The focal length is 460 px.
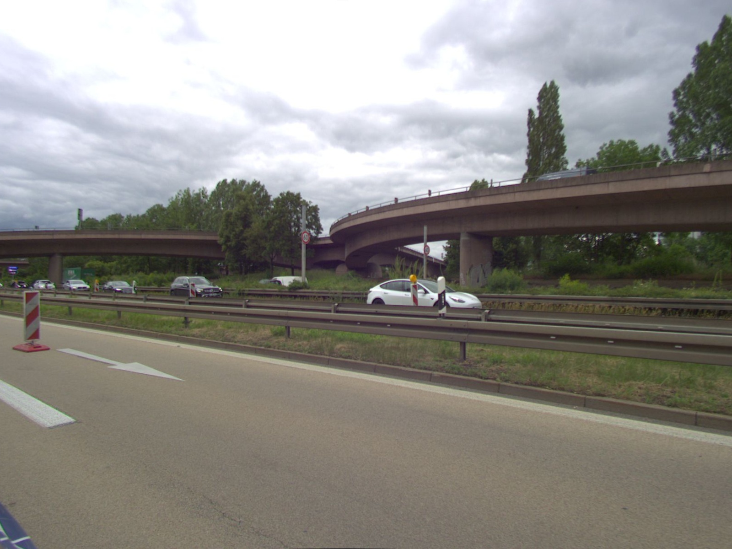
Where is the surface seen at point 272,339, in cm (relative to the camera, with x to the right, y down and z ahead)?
(-198, 133, 959)

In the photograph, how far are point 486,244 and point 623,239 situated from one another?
14960 millimetres

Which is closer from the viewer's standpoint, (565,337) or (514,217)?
(565,337)

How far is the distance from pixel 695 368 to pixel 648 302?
10.1 metres

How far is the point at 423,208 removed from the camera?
38.9m

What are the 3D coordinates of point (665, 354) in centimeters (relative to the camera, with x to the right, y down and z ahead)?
(332, 86, 523)

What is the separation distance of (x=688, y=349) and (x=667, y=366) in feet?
3.38

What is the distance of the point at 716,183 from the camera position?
23.6m

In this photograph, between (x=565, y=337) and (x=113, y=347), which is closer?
(x=565, y=337)

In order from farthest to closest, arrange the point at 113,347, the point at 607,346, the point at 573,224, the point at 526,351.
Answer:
the point at 573,224, the point at 113,347, the point at 526,351, the point at 607,346

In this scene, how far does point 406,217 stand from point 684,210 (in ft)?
71.3

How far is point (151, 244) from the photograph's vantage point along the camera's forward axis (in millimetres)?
70984

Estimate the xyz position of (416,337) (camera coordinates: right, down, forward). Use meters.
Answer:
(0.81, 1.01, 7.56)

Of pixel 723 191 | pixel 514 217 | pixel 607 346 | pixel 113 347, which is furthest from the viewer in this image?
pixel 514 217

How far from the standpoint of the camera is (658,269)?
112 ft

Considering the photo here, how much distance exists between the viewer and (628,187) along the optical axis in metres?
26.4

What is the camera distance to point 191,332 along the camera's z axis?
1112 cm

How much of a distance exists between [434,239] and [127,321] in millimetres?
33728

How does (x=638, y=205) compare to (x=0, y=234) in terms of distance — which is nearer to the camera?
(x=638, y=205)

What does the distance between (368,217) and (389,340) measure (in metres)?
39.2

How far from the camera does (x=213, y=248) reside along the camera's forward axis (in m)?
75.1

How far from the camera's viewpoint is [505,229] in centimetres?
3503

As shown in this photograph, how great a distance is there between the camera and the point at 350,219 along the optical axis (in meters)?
52.2
